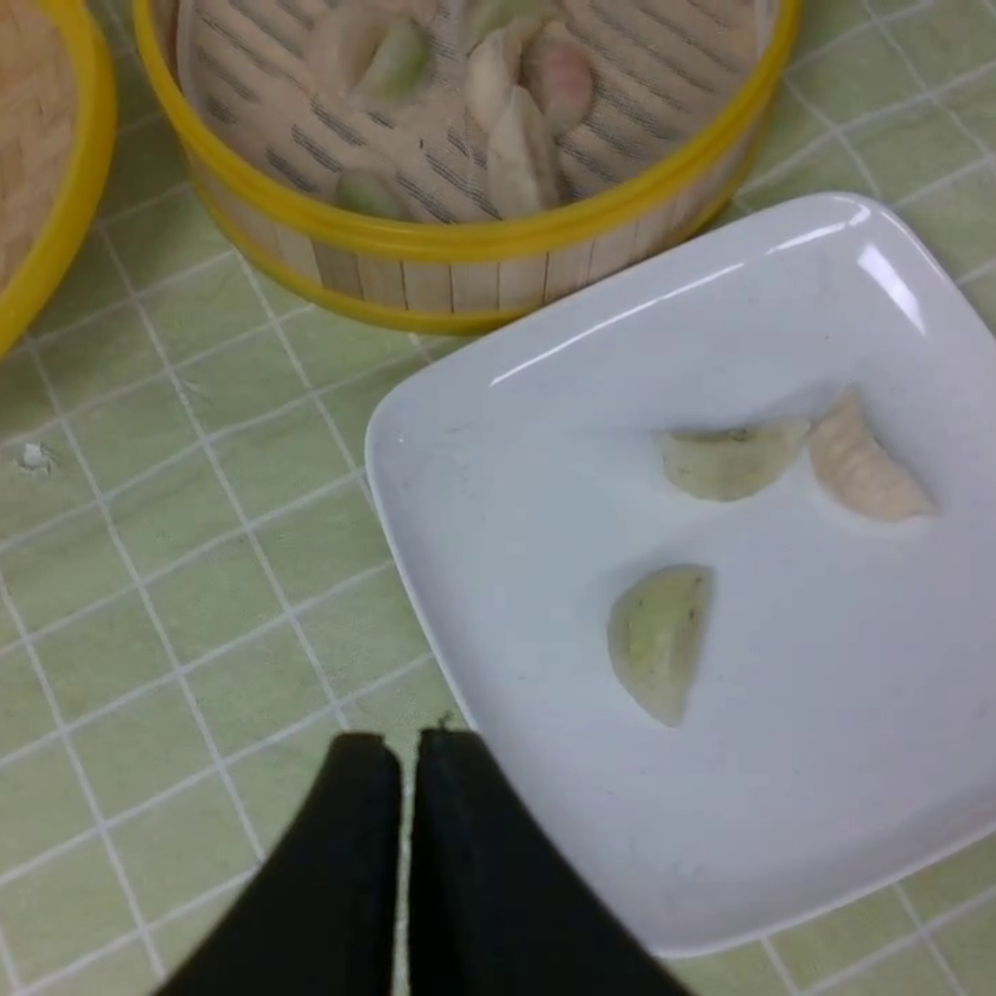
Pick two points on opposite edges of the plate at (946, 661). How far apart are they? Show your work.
Actual span ≈ 23.7 cm
Edges: (628, 270), (925, 863)
Span in pixels = sqrt((925 - 628)^2 + (863 - 270)^2) = 663 px
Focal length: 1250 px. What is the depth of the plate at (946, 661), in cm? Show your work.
Distance from the camera = focal length * actual span / span in pixels = 1250 * 23.7 / 663 = 44.7 cm
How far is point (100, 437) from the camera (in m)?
0.504
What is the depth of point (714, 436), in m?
0.468
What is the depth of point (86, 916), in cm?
44.5
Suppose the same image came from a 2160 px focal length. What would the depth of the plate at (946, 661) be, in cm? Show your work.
Distance from the camera = focal length * actual span / span in pixels = 2160 * 23.7 / 663 = 77.2 cm
